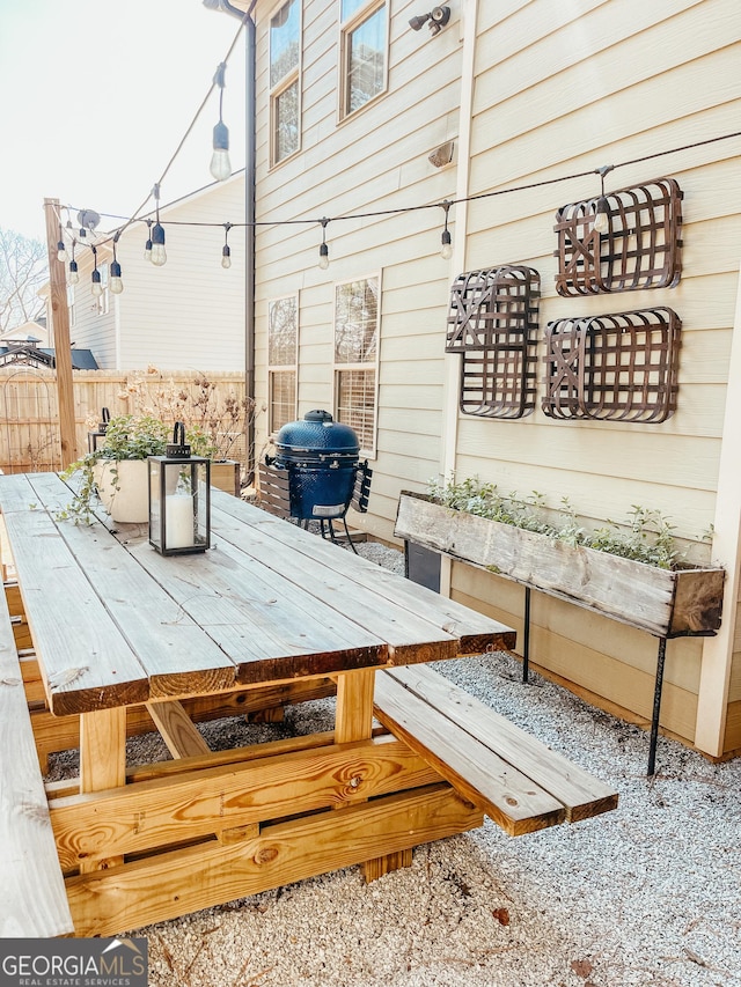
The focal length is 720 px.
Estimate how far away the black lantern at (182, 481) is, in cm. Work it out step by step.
Endpoints: (179, 421), (179, 555)
True size ≈ 39.2 cm
Apparent size = 555 - 421 = 134 px
Depth = focal length · true size / apparent size = 720 · 39.2 / 134 = 210.6 cm
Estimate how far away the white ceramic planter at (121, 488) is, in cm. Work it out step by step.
Endpoints: (122, 460), (122, 523)
True size ≈ 22.2 cm
Apparent size = 523 - 460 = 63 px
Depth = focal length · true size / apparent size = 720 · 22.2 / 63 = 253.7 cm
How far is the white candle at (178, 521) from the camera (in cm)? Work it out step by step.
Endpoints: (179, 493), (179, 549)
True size ≈ 16.5 cm
Apparent size = 549 - 493 = 56 px
Depth = focal length · true size / apparent size = 720 · 16.5 / 56 = 212.1 cm
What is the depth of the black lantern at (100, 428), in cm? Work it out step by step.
Endpoints: (110, 413), (88, 450)
True size ≈ 20.6 cm
Apparent size = √((110 - 88)² + (450 - 413)²) = 43 px
Depth = focal length · true size / apparent size = 720 · 20.6 / 43 = 344.9 cm
